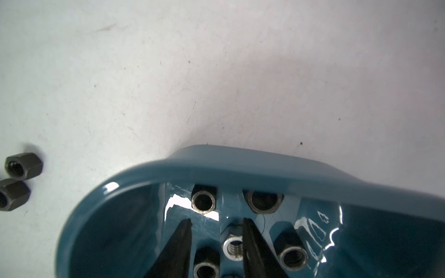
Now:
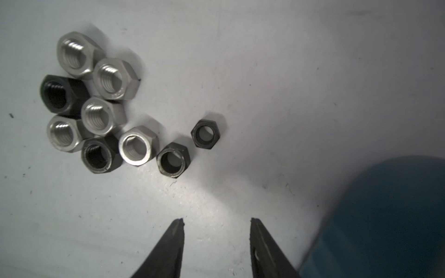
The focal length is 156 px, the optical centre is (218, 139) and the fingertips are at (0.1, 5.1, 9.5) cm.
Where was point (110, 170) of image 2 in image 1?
out of view
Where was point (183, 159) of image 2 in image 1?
out of view
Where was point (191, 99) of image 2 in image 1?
[7, 138]
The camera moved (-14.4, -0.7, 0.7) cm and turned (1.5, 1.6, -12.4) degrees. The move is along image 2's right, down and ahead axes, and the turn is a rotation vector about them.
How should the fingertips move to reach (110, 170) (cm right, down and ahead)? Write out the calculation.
In image 1: out of view, so can't triangulate
Estimated depth ≈ 11.1 cm
Right of the camera = (x - centre x) · depth / focal length = (110 - 218) · 11.1 / 156 = -7.7 cm
Down from the camera = (y - centre y) · depth / focal length = (170 - 139) · 11.1 / 156 = 2.2 cm
From the fingertips = (right, down, depth) - fingertips = (-7.7, 2.2, 11.1) - (0.1, 5.1, 9.5) = (-7.8, -2.9, 1.6) cm
Between the fingers? no
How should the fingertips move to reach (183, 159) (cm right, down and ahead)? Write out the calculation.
In image 1: out of view, so can't triangulate
Estimated depth ≈ 10.6 cm
Right of the camera = (x - centre x) · depth / focal length = (183 - 218) · 10.6 / 156 = -2.4 cm
Down from the camera = (y - centre y) · depth / focal length = (159 - 139) · 10.6 / 156 = 1.4 cm
From the fingertips = (right, down, depth) - fingertips = (-2.4, 1.4, 10.6) - (0.1, 5.1, 9.5) = (-2.5, -3.7, 1.1) cm
Between the fingers? no
